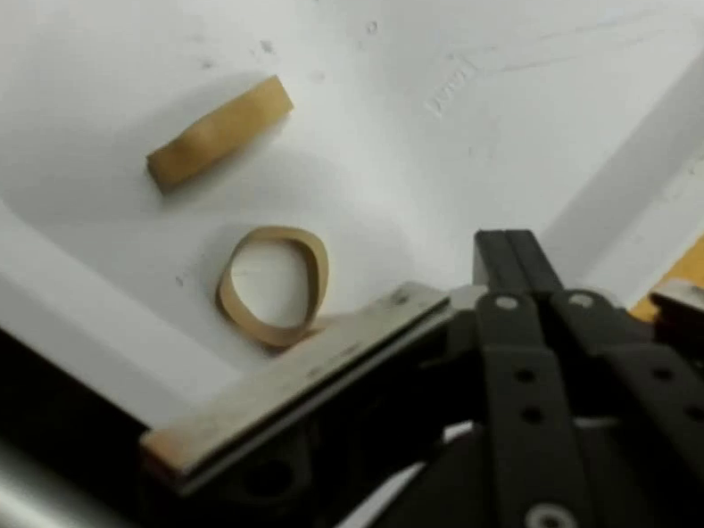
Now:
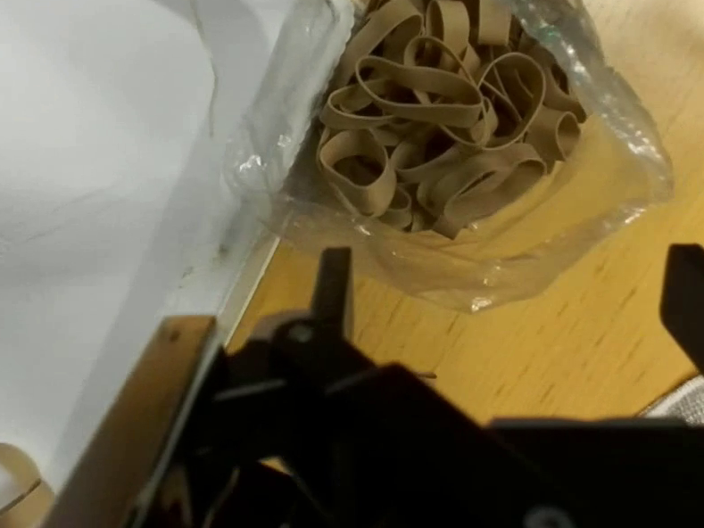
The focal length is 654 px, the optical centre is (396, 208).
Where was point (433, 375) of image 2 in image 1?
out of view
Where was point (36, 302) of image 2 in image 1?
[484, 157]
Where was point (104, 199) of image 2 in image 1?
[621, 34]
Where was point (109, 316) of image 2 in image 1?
[571, 193]
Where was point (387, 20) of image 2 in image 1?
out of view
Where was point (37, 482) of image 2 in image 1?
hidden
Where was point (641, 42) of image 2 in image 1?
out of view
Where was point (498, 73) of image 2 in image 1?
out of view
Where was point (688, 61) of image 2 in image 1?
out of view
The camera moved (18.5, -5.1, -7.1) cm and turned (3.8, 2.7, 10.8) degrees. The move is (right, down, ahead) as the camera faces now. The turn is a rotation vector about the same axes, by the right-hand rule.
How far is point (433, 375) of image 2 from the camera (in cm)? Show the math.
In image 1: out of view, so can't triangulate
Estimated depth ≈ 48.3 cm
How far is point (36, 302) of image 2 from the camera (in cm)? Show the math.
In image 1: (484, 157)
Lens distortion: small
Without the rotation = (484, 157) rotated by (-3.8, -2.7, -10.8) degrees = (446, 188)
Disparity in x = 446 − 36 = 410 px
Pixels from centre = 446 − 396 = 50 px
Depth = (focal length × move right − pixels from centre × move ahead) / disparity = (654 × 18.5 − 50 × (-7.1)) / 410 = (12099 − (-355)) / 410 = 12454 / 410 = 30.4 cm
